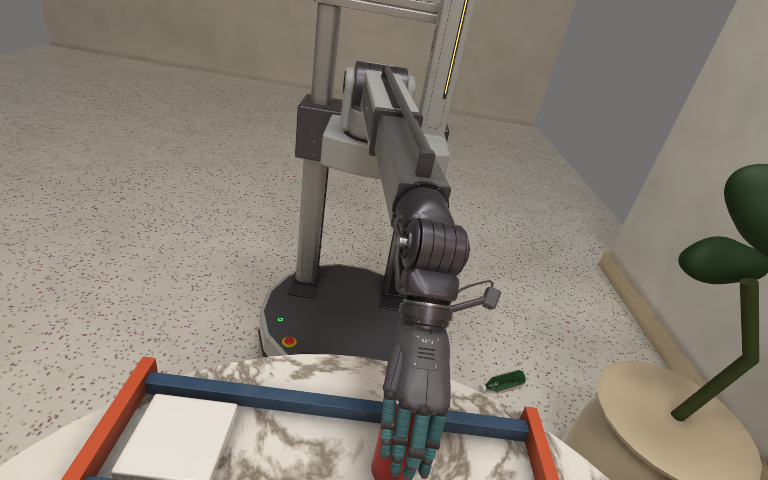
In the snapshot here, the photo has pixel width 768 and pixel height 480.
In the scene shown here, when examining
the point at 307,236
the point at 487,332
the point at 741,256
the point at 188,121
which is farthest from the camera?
the point at 188,121

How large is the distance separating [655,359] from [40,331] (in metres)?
2.603

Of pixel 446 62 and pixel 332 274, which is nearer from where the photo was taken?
pixel 446 62

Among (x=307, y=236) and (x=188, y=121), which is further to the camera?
(x=188, y=121)

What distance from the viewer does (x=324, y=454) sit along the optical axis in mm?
623

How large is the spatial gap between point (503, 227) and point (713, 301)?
130.1 cm

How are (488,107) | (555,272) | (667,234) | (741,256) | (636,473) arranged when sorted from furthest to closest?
(488,107) → (555,272) → (667,234) → (636,473) → (741,256)

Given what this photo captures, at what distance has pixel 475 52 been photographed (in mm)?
4968

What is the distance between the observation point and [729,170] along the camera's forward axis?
1896 mm

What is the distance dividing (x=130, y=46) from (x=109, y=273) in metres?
4.192

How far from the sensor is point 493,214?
3.130 m

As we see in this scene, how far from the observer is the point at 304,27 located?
4886 mm

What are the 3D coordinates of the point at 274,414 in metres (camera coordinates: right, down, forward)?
(-0.164, 0.261, 0.664)

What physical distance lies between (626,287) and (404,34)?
3.696m

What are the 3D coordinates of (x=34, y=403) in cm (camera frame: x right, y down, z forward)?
(-111.8, 52.3, 141.8)

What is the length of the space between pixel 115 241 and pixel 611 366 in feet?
7.335

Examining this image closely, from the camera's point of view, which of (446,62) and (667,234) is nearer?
(446,62)

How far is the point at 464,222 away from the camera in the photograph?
2956 mm

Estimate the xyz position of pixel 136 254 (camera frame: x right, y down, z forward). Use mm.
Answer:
(-1191, 70, 2132)

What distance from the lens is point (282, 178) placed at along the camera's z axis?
3.086 m

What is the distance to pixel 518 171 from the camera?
3960mm

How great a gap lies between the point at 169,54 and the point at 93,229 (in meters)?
3.639

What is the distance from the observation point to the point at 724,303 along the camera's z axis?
182.0 centimetres
